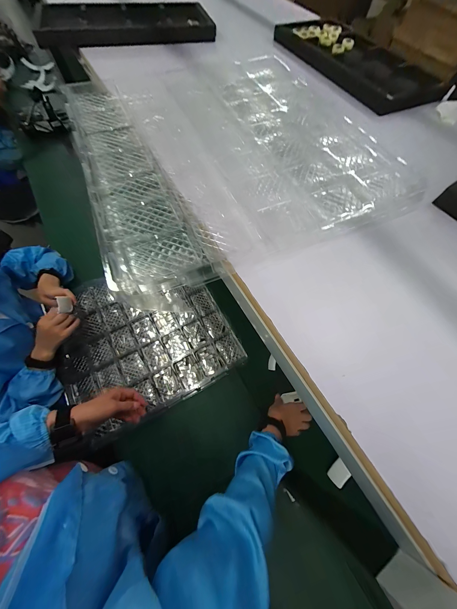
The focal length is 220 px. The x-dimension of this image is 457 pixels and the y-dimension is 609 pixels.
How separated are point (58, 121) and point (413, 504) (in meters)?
1.91

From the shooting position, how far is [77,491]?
26.1 cm

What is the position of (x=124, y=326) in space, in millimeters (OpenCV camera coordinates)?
(-340, 73, 713)

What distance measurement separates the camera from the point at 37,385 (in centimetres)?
54.5

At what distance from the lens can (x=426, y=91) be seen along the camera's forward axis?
530mm

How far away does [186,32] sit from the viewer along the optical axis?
0.61 m

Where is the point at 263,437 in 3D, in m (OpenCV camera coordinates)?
(0.077, 0.290, 0.474)

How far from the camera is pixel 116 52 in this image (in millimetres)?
611

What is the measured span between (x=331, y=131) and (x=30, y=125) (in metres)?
1.50

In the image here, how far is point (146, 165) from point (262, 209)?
0.684ft

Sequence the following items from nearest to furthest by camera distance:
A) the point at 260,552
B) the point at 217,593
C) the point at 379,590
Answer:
the point at 217,593, the point at 260,552, the point at 379,590

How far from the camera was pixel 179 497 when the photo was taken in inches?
23.23

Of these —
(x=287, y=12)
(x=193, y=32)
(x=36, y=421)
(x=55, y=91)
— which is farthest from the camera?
(x=55, y=91)

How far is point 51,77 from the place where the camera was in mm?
1421

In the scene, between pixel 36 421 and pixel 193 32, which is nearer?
pixel 36 421

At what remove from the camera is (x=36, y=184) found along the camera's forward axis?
1199 mm

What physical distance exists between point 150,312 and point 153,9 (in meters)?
0.96

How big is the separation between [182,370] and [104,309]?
34.2cm

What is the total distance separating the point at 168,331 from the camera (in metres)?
0.72

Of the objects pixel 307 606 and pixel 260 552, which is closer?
pixel 260 552

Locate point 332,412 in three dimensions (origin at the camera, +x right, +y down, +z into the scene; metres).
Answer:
(0.114, 0.118, 0.239)

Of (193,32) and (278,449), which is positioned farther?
(193,32)

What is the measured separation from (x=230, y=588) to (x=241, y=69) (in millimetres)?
904
